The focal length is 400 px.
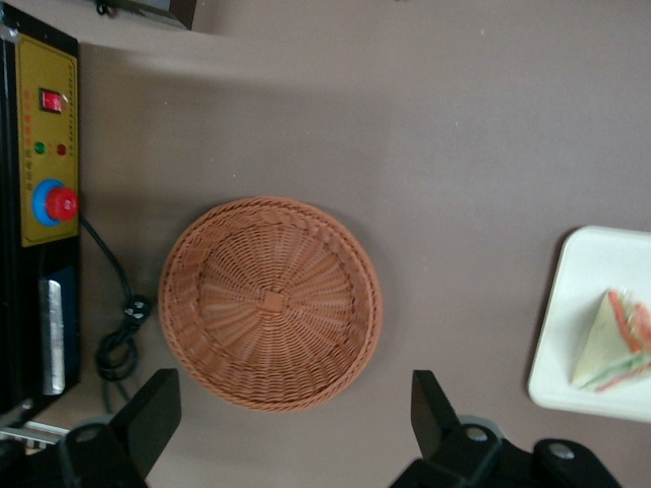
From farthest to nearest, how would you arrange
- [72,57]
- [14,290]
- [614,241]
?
[614,241]
[72,57]
[14,290]

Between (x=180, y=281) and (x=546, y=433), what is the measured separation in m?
0.578

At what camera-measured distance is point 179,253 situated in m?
0.501

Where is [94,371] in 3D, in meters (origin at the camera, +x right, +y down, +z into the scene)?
(-0.358, 0.187, 0.598)

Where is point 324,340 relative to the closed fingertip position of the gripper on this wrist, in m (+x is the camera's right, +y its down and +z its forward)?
(0.007, 0.076, 0.394)

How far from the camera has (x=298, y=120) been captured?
1.694 feet

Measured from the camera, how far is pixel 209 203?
54.2 centimetres

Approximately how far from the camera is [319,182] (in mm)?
530

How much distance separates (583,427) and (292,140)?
59.4cm

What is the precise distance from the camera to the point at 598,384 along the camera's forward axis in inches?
22.10

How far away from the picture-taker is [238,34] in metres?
0.499

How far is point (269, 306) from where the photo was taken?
54.8 centimetres

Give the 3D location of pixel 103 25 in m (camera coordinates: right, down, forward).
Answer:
(-0.289, -0.287, 0.503)

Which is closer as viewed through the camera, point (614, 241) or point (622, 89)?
point (622, 89)

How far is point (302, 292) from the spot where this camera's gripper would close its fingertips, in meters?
0.379

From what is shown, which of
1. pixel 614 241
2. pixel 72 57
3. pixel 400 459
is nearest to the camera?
pixel 72 57

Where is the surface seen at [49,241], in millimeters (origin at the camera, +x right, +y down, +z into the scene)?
(-345, -10, 485)

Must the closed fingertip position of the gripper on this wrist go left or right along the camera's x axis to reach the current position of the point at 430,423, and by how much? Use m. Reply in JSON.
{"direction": "right", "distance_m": 0.043}

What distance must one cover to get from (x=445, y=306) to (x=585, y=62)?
35.6 centimetres

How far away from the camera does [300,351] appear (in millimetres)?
562

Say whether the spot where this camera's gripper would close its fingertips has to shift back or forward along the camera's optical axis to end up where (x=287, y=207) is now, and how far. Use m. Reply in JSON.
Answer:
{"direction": "forward", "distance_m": 0.318}

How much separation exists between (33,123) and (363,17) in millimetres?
405

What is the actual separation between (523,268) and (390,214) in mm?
200

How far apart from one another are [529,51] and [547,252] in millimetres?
260

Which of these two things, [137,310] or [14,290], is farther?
[137,310]

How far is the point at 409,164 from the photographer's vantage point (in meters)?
0.521

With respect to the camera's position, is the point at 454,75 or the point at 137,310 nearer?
the point at 454,75
